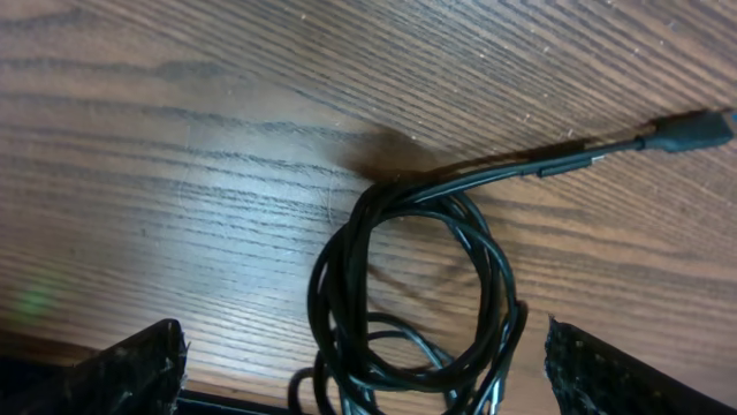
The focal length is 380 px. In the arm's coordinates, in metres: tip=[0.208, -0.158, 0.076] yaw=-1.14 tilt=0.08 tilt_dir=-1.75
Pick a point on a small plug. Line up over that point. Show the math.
Small plug: pixel (703, 128)
Going straight down, the gripper lands at: (357, 212)
Error right in the image ≈ 0.148 m
Error up in the image ≈ 0.031 m
Image right, in the arm's axes = (cos(yaw), sin(yaw)) = (cos(-1.14), sin(-1.14)) = (0.418, -0.909)
Image up, in the arm's axes = (-sin(yaw), cos(yaw)) = (0.909, 0.418)
Move = error right * image right + error up * image up = 0.148 * (0.418, -0.909) + 0.031 * (0.909, 0.418) = (0.090, -0.122) m
Target = tip + move = (0.208, -0.158) + (0.090, -0.122) = (0.298, -0.280) m
Length of the move = sqrt(0.090^2 + (-0.122)^2) = 0.152 m
Lined up to begin with (within 0.02 m)? 0.152 >= 0.02, so no
